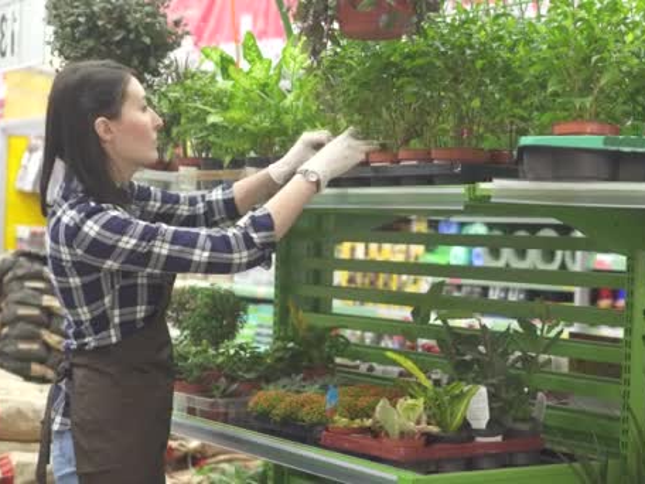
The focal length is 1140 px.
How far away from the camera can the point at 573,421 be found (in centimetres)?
275

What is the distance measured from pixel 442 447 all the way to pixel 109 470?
714 millimetres

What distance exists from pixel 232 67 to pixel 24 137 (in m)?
5.67

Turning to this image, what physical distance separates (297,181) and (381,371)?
52.3 inches

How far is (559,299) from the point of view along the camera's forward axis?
689 centimetres

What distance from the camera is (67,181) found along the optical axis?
7.95 ft

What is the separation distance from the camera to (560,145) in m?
2.08

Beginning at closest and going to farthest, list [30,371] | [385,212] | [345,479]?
1. [345,479]
2. [385,212]
3. [30,371]

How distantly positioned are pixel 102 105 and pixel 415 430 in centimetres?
95

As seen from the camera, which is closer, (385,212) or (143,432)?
(143,432)

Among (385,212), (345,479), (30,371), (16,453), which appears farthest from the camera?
(30,371)

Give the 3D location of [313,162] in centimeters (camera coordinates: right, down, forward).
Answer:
(-2, -17, 238)

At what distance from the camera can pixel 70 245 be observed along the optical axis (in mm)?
2357

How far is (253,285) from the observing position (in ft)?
24.0

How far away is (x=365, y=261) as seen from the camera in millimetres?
3386

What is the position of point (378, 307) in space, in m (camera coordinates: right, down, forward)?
(0.33, 0.39, 6.83)

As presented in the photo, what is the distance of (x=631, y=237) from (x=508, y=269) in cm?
54

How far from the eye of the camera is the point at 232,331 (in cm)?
357

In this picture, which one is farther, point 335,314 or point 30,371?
point 30,371

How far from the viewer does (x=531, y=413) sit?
99.8 inches

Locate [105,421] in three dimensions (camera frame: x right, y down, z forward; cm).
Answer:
(-47, 38, 244)

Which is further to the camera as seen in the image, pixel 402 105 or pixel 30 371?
pixel 30 371

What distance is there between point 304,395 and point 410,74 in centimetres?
79
